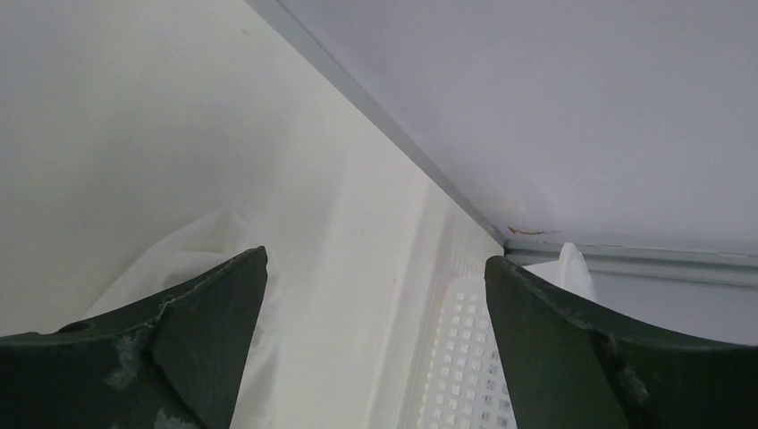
**Relative to where the hand is now, is the white cloth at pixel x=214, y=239 left or right?**
left

**how far do I still have to push forward to be even with the white cloth
In centimetres, please. Digits only.**
2.0

